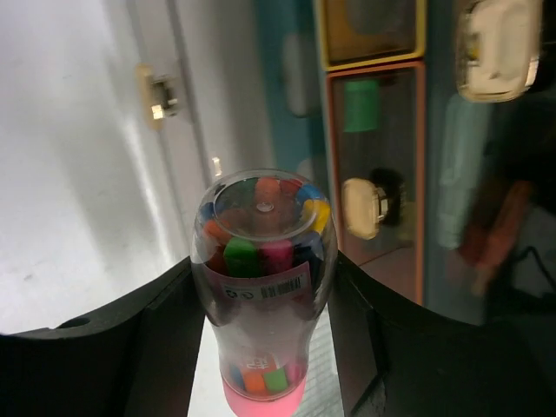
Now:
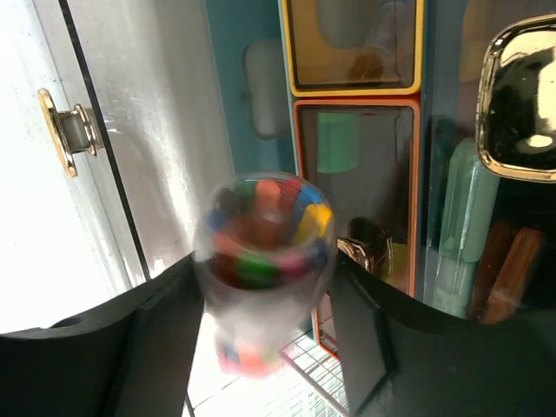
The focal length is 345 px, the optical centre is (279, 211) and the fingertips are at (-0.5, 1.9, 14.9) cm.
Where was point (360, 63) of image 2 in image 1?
[378, 39]
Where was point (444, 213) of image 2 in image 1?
[443, 151]
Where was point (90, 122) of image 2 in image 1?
[173, 88]
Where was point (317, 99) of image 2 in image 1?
[345, 71]
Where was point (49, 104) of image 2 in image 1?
[147, 73]
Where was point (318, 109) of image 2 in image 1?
[345, 80]
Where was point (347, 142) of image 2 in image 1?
[369, 104]
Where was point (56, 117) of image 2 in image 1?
[152, 83]
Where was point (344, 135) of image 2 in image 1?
[366, 98]
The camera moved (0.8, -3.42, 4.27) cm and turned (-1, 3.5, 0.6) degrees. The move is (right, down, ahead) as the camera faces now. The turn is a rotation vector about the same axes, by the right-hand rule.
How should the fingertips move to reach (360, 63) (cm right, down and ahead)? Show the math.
In image 1: (378, 39)
Lens distortion: small
Without the rotation = (378, 39) rotated by (1, -3.5, -0.6) degrees = (355, 33)
Shift in y = 33 - 63 = -30 px
Pixels from centre = 33 - 211 = -178 px
Depth = (focal length * move down - pixels from centre * move ahead) / shift = (345 * (-3.42) - (-178) * 4.27) / (-30) = (-1179.9 - (-760.06)) / (-30) = -419.84 / (-30) = 14.0 cm
Right of the camera = (x - centre x) * depth / focal length = (360 - 279) * 14.0 / 345 = 3.3 cm
Down from the camera = (y - centre y) * depth / focal length = (63 - 211) * 14.0 / 345 = -6.0 cm
Offset = (right, down, depth) - fingertips = (3.3, -6.0, 14.0) - (-0.5, 1.9, 14.9) = (3.8, -7.9, -0.9) cm
Between the fingers? no
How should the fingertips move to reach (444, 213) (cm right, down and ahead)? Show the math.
In image 1: (443, 151)
Lens distortion: small
Without the rotation = (443, 151) rotated by (1, -3.5, -0.6) degrees = (418, 145)
Shift in y = 145 - 213 = -68 px
Pixels from centre = 145 - 211 = -66 px
Depth = (focal length * move down - pixels from centre * move ahead) / shift = (345 * (-3.42) - (-66) * 4.27) / (-68) = (-1179.9 - (-281.82)) / (-68) = -898.08 / (-68) = 13.2 cm
Right of the camera = (x - centre x) * depth / focal length = (444 - 279) * 13.2 / 345 = 6.3 cm
Down from the camera = (y - centre y) * depth / focal length = (213 - 211) * 13.2 / 345 = 0.1 cm
Offset = (right, down, depth) - fingertips = (6.3, 0.1, 13.2) - (-0.5, 1.9, 14.9) = (6.8, -1.8, -1.7) cm
Between the fingers? no
